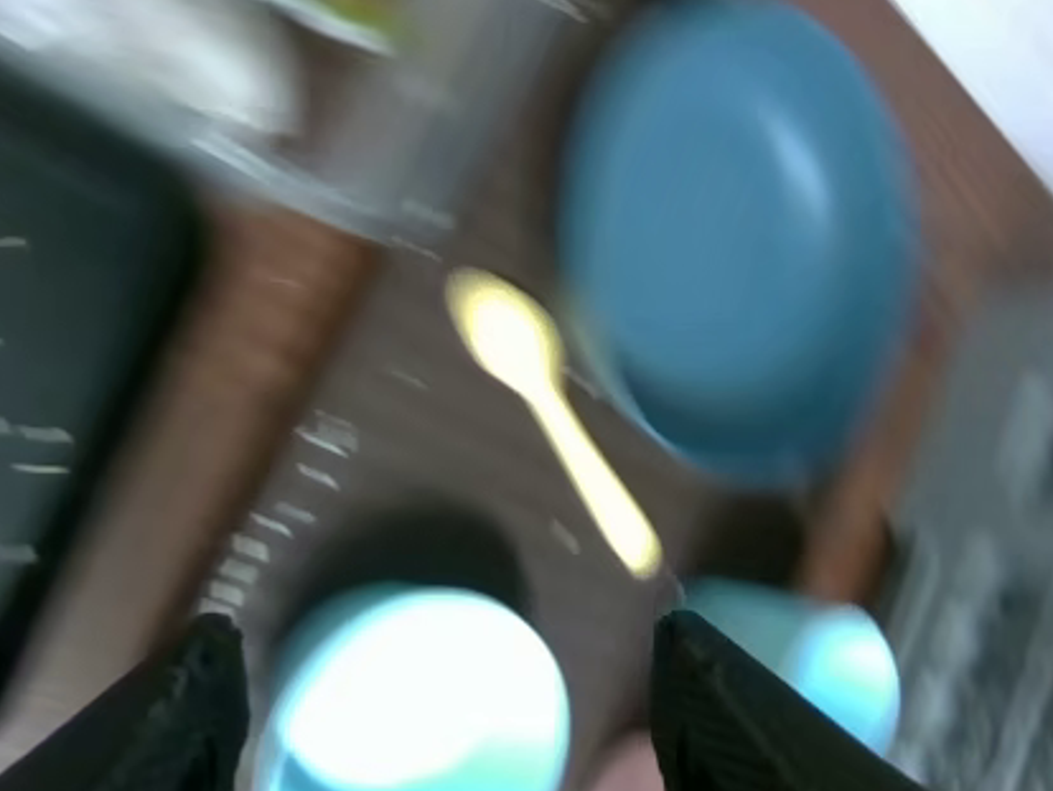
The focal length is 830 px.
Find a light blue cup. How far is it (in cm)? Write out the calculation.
Location: (418, 718)
Endpoints: (275, 701), (565, 701)
Size in pixels = 565 − 275 = 290 px
Real size ≈ 11.1 cm
Distance from the camera = focal length × real size / size in pixels = 830 × 11.1 / 290 = 31.8 cm
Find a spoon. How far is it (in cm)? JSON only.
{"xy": [502, 321], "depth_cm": 34.5}
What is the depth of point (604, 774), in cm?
40.0
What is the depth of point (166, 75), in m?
0.245
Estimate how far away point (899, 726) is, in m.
0.438
